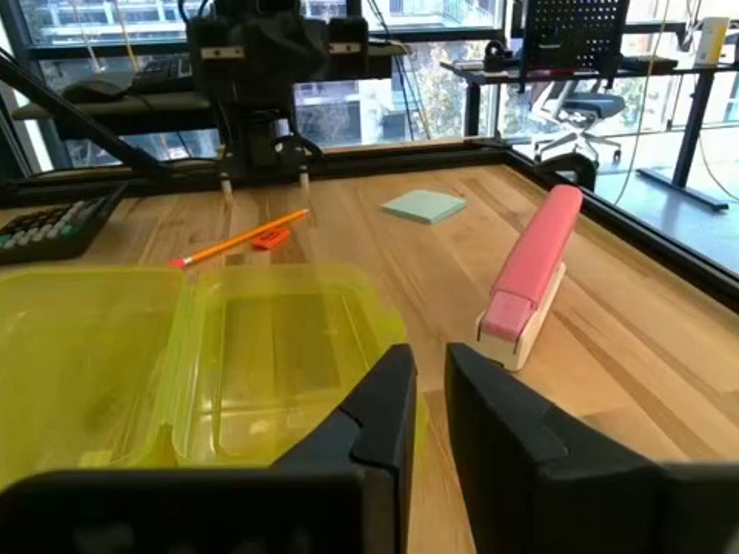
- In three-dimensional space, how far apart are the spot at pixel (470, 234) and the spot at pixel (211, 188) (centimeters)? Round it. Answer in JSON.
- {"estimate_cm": 38}
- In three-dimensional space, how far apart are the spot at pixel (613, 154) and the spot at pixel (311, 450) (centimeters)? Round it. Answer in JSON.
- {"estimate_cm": 398}
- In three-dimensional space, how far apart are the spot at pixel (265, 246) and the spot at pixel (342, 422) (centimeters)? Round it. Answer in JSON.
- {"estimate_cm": 48}
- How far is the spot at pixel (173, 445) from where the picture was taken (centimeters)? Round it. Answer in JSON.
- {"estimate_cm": 27}
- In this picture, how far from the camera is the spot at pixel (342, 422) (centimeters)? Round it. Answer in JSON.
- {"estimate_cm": 7}
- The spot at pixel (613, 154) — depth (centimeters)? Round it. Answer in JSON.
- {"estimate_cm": 351}
